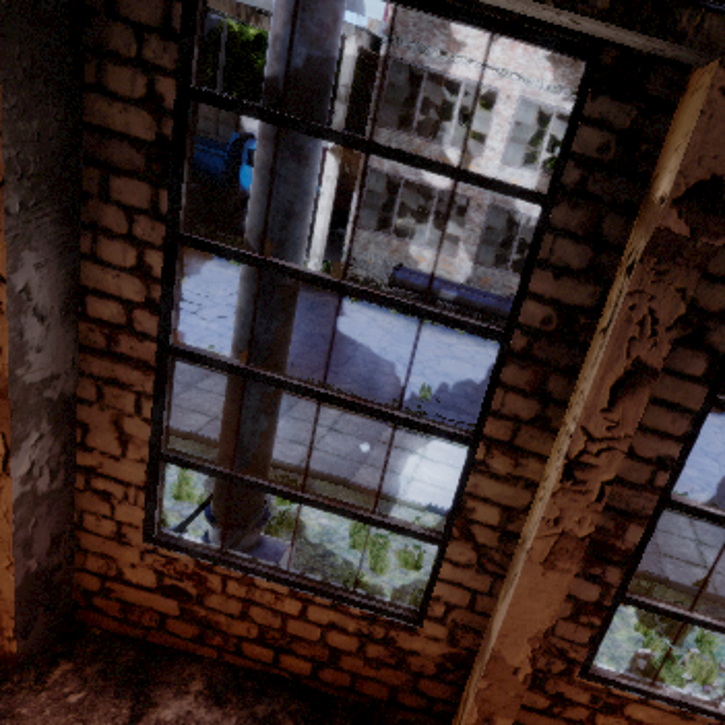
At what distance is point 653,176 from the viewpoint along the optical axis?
449cm

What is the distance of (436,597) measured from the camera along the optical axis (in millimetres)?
6090

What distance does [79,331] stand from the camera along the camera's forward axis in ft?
20.6

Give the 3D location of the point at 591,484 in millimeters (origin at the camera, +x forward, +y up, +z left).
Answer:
(4511, -880, -1656)

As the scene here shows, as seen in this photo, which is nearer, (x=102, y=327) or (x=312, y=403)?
(x=102, y=327)

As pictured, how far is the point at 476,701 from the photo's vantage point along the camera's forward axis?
17.5ft

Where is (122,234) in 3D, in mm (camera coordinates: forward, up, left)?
(5879, 984, 1869)

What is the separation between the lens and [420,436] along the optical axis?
1444 centimetres

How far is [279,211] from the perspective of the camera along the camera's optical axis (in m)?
6.51

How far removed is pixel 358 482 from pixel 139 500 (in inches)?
229

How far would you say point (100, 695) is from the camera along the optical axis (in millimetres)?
6455

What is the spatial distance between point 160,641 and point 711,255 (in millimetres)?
6527

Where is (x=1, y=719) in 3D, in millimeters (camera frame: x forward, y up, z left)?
(6189, -3240, 3203)

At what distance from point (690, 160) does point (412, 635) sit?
488 centimetres

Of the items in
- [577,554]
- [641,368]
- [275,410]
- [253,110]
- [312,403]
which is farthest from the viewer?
[312,403]

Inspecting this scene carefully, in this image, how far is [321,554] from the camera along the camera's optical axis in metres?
9.96

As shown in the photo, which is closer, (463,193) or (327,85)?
(327,85)

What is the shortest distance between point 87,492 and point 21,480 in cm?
83

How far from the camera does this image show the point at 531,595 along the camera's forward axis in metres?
4.90

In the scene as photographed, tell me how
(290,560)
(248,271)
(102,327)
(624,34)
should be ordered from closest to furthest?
(624,34) → (102,327) → (248,271) → (290,560)

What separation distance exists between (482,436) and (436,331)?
16.9m

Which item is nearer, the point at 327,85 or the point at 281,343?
the point at 327,85

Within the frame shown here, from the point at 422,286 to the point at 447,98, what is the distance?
30819mm
